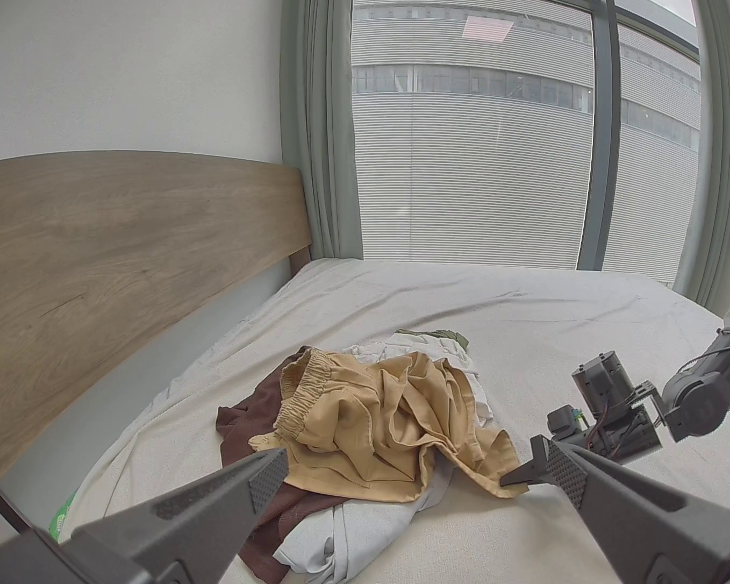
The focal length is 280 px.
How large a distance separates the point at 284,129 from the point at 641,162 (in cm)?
193.4

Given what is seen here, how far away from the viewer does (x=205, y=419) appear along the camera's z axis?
17.35 inches

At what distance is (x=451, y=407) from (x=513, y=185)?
138.0 cm

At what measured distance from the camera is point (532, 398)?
438 mm

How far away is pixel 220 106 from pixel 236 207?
14.47 inches

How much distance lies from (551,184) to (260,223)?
57.56 inches

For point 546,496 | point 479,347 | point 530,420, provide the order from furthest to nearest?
point 479,347
point 530,420
point 546,496

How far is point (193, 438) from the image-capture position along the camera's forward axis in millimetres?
400

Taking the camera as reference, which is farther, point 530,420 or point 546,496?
point 530,420

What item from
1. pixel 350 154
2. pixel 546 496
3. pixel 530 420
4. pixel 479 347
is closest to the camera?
pixel 546 496

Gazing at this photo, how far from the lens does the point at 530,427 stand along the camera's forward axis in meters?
0.38

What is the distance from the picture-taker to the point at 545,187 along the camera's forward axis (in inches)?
50.56

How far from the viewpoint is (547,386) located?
1.514 ft

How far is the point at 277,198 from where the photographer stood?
1.12 m

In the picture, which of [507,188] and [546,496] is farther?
[507,188]

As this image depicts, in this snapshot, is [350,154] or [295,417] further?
[350,154]

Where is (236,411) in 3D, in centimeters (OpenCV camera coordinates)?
(-21.6, 19.1, 42.2)

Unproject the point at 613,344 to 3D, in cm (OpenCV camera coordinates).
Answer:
(66.0, 13.5, 55.4)

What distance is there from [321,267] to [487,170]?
3.247 ft

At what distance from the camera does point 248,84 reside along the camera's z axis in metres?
0.94

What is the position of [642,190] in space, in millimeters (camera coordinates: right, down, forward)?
(1533, -626, 1058)

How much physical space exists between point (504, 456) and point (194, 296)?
75.4 cm

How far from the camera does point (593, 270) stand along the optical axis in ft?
4.15
